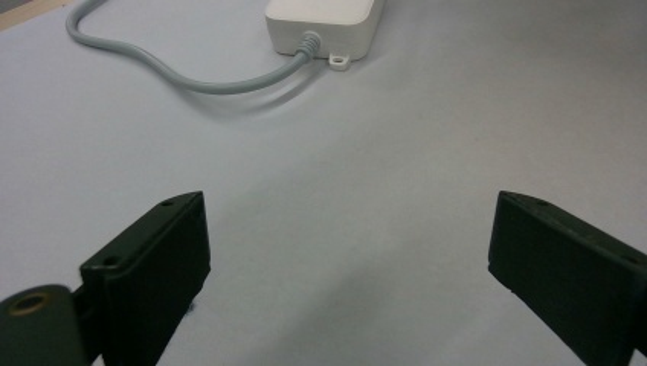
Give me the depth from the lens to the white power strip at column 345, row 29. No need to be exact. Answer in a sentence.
The z-distance from the camera to the white power strip at column 345, row 29 is 21cm.

